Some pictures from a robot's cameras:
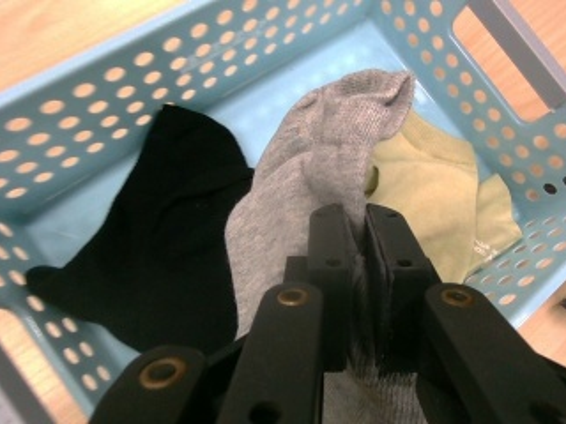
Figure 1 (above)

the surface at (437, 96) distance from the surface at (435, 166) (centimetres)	5.7
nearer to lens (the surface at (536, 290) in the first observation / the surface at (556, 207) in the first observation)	surface at (536, 290) in the first observation
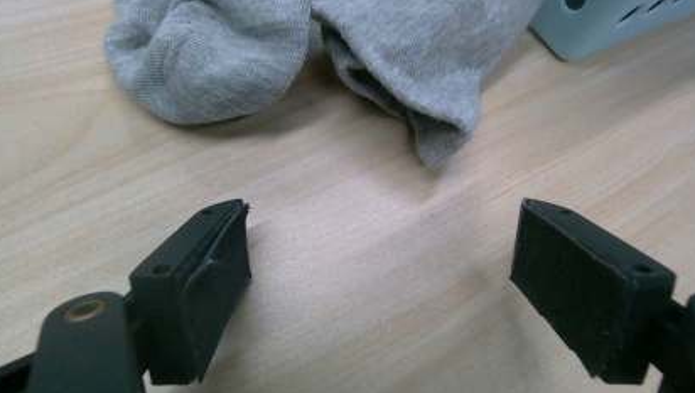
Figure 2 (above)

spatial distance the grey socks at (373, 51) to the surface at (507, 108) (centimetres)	6.5
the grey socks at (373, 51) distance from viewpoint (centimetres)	10.2
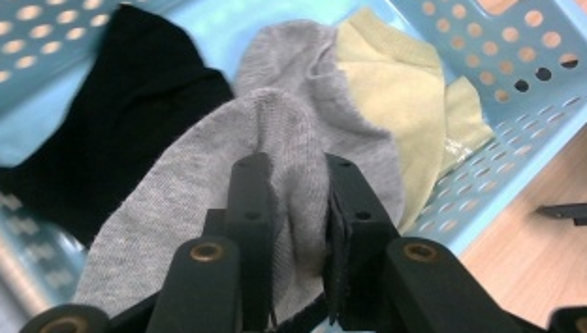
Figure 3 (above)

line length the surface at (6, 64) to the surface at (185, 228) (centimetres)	15.1
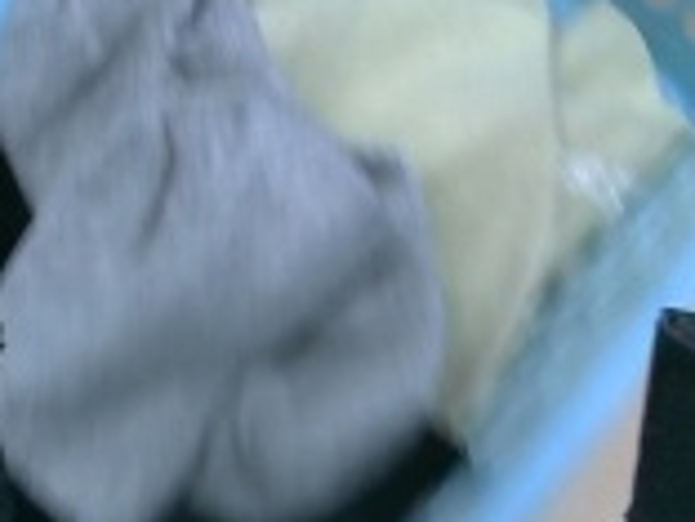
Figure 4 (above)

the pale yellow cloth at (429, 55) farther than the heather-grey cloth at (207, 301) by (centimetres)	5.5
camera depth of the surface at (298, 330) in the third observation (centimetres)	18.6
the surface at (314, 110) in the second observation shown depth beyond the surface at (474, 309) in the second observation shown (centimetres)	2.0
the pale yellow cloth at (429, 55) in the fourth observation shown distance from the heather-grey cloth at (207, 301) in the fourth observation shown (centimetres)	9.1
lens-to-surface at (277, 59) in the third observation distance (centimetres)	24.3
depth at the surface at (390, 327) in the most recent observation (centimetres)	17.7
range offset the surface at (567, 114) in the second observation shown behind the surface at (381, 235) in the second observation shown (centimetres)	2.8
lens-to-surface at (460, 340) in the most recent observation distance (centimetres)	20.3
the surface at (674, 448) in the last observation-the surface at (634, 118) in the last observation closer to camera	surface at (674, 448) in the last observation
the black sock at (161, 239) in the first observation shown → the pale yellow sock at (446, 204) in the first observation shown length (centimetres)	17.5
